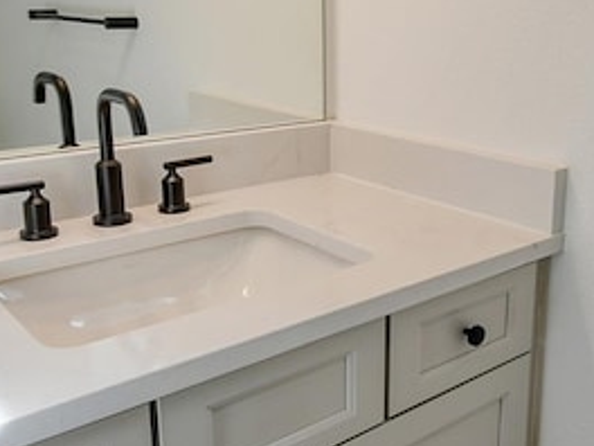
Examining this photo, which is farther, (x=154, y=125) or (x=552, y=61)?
(x=154, y=125)

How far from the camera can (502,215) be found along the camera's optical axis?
3.83ft

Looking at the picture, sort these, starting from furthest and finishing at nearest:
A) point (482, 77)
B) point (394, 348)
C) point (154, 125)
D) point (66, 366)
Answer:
point (154, 125)
point (482, 77)
point (394, 348)
point (66, 366)

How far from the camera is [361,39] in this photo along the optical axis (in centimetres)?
142

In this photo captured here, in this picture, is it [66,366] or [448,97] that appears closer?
[66,366]

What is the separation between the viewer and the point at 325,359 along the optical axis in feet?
2.99

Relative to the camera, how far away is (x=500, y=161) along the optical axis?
1.15 meters

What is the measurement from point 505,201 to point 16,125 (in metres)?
0.79

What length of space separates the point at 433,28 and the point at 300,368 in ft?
2.16

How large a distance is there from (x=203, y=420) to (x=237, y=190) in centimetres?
68

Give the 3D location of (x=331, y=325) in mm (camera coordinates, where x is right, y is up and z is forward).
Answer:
(44, -117, 879)

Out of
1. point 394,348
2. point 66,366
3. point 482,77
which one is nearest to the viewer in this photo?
point 66,366

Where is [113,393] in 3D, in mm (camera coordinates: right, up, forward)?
(-164, -155, 737)

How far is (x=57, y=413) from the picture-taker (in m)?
0.71

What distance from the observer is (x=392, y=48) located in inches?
53.2

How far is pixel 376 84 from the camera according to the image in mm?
1407

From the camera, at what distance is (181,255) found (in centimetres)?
126

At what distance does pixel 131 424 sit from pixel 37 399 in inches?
3.8

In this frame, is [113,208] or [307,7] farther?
[307,7]

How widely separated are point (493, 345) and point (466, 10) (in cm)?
54

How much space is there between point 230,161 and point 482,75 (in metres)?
0.51

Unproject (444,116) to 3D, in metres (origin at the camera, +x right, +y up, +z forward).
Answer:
(0.26, 0.19, 1.27)

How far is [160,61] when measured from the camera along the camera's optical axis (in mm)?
1427
